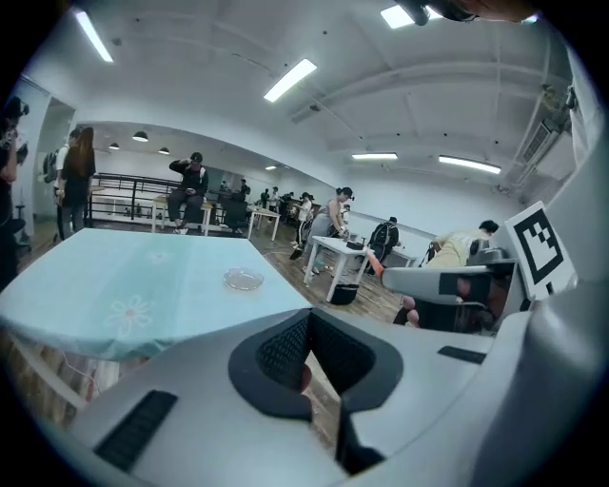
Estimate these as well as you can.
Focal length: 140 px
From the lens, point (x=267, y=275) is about sixty-six centimetres away.
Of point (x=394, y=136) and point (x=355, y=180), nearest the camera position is point (x=394, y=136).
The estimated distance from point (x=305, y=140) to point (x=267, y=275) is four hundred two centimetres.
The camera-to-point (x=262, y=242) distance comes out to three hundred nineteen centimetres.
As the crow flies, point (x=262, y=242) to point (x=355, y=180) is three hundred sixty-four centimetres.
